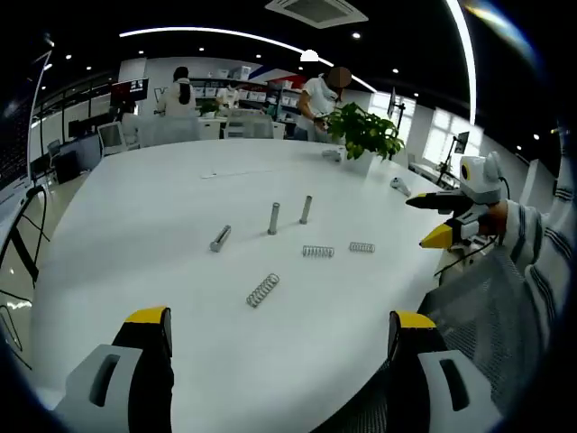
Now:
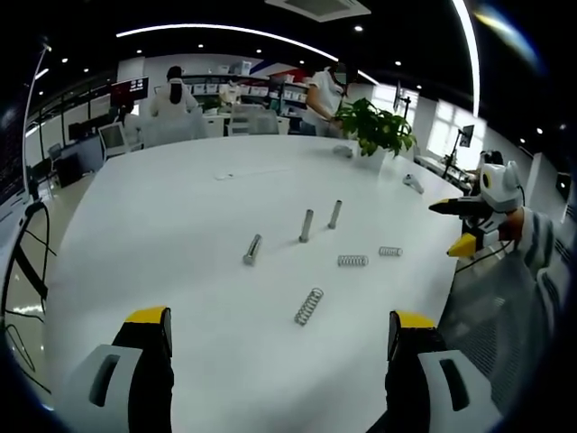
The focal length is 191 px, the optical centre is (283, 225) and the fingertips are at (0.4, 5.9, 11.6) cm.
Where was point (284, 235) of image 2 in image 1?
[254, 229]
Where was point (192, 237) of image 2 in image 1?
[170, 227]
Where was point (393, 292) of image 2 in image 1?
[359, 285]
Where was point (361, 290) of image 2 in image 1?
[322, 280]
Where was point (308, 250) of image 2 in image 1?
[275, 241]
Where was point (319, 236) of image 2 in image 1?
[288, 230]
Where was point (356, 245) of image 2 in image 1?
[325, 239]
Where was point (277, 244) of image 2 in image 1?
[246, 236]
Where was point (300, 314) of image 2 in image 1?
[253, 296]
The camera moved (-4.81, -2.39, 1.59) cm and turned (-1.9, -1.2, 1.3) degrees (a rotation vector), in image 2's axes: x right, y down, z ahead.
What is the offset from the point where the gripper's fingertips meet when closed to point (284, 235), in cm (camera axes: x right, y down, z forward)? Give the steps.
Same point in image 1: (254, 229)
Lens distortion: small
Corrected for the turn = (254, 229) rotated by (1.9, 1.2, -1.3) degrees = (258, 223)
Parallax in x = 258 − 284 = -26 px
Pixels from centre = 258 − 283 = -25 px
Depth = (focal length × move right − pixels from centre × move ahead) ÷ parallax = (191 × (-4.81) − (-25) × 1.59) ÷ (-26) = (-918.71 − (-39.75)) ÷ (-26) = -878.96 ÷ (-26) = 33.8 cm
Right of the camera = (x − centre x) × depth ÷ focal length = (284 − 283) × 33.8 ÷ 191 = 0.2 cm
Down from the camera = (y − centre y) × depth ÷ focal length = (235 − 225) × 33.8 ÷ 191 = 1.8 cm
Offset = (right, down, depth) − fingertips = (0.2, 1.8, 33.8) − (0.4, 5.9, 11.6) = (-0.2, -4.1, 22.2) cm
Between the fingers? no
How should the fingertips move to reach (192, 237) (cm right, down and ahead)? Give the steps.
Same point in image 1: (170, 227)
Lens distortion: too large to triangulate
Depth by eye ≈ 29.5 cm
Right of the camera ≈ -15.3 cm
Down from the camera ≈ 2.1 cm
Offset = (right, down, depth) − fingertips = (-15.3, 2.1, 29.5) − (0.4, 5.9, 11.6) = (-15.7, -3.8, 17.9) cm
Between the fingers? no
